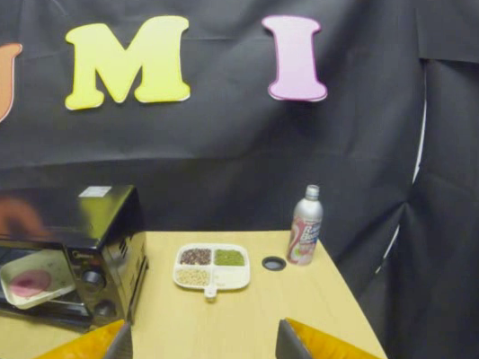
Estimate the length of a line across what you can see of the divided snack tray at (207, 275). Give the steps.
Physical size ~ 15.5 cm
Edge pixels: (173, 271), (249, 271)
Apparent size = 249 - 173 = 76 px
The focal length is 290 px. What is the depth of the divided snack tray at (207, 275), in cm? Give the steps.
Depth = focal length * physical size / apparent size = 290 * 15.5 / 76 = 59.1 cm
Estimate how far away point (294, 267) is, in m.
0.590
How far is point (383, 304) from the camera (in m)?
0.828
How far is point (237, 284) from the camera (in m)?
0.536
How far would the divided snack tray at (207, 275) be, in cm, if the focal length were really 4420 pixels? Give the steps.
Depth = focal length * physical size / apparent size = 4420 * 15.5 / 76 = 901.4 cm
